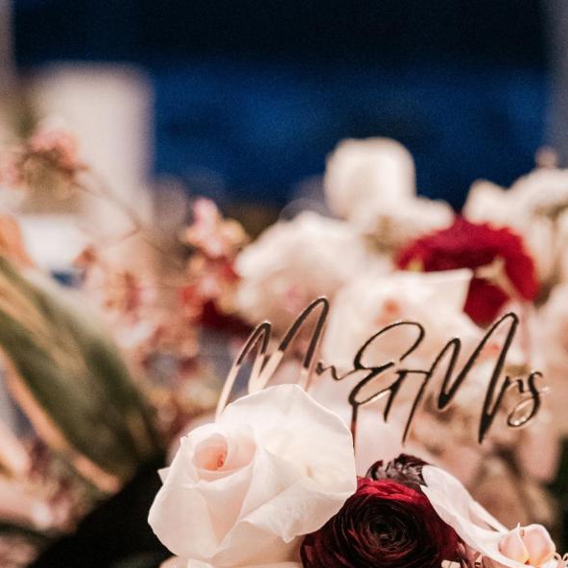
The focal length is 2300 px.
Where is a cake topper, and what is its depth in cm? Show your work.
Pixel: (392, 366)
Edge pixels: (237, 355), (539, 382)
Apparent span = sqrt((539 - 237)**2 + (382 - 355)**2) = 303 px
Actual span ~ 12.6 cm
Depth = focal length * actual span / apparent span = 2300 * 12.6 / 303 = 95.6 cm
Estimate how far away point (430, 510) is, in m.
0.842
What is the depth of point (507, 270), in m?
1.173
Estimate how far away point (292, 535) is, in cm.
83.3
